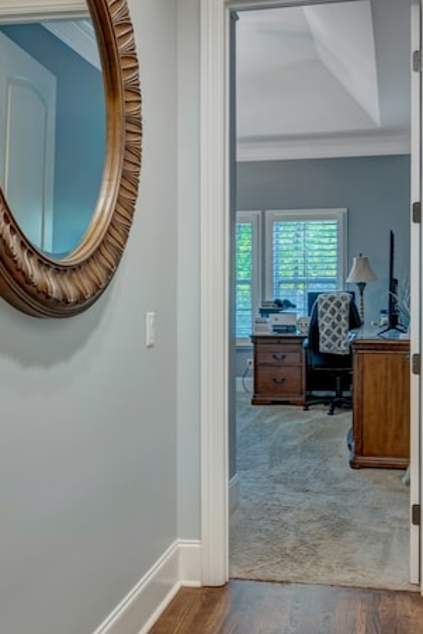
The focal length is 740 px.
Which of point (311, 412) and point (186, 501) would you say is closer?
point (186, 501)

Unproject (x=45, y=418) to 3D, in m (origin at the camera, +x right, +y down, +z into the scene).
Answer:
(-0.40, 0.24, 1.81)

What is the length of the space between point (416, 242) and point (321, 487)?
1.95 meters

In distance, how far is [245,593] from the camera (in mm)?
2820

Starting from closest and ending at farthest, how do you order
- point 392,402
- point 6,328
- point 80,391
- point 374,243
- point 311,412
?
point 6,328 → point 80,391 → point 392,402 → point 311,412 → point 374,243

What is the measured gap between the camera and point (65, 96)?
1893 millimetres

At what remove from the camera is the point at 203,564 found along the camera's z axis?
114 inches

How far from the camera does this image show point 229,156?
3041 millimetres

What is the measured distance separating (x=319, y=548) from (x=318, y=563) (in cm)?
17

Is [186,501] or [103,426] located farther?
[186,501]

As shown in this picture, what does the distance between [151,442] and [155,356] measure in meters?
0.30

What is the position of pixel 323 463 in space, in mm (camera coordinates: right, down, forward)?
(733, 942, 4819)

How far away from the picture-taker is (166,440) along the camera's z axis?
2768 millimetres

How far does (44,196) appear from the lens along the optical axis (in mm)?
1766

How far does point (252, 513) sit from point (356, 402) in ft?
3.93

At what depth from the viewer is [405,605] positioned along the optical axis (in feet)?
8.80

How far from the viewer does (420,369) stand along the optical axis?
272cm

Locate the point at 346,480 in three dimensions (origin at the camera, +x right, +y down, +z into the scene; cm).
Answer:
(80, 96, 440)

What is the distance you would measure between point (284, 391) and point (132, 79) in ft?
16.7

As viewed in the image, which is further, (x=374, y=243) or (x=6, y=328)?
(x=374, y=243)

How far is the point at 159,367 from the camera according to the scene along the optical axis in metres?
2.67

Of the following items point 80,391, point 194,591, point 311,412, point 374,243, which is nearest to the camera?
point 80,391

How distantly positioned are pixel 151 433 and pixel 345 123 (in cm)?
549
